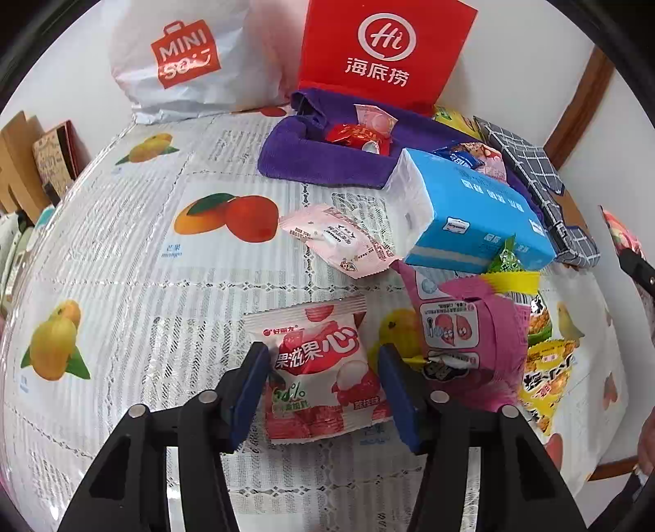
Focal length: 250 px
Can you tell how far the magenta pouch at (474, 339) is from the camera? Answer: 9 centimetres
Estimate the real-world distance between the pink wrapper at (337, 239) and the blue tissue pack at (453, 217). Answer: 8 centimetres
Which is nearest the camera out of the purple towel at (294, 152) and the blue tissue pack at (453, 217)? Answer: the blue tissue pack
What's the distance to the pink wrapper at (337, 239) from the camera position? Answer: 16 centimetres
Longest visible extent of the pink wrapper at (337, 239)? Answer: 7 centimetres
